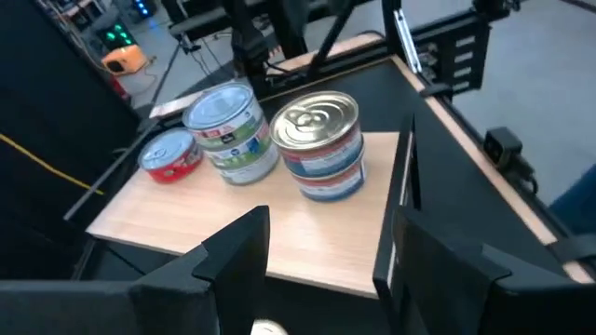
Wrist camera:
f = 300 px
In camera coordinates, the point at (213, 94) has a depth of 0.360 m.
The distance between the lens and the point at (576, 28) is 2.058 m.
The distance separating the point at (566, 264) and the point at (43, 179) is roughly 2.145 m.
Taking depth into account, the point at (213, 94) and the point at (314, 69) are 0.483 m apart.
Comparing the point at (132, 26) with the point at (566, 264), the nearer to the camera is the point at (566, 264).
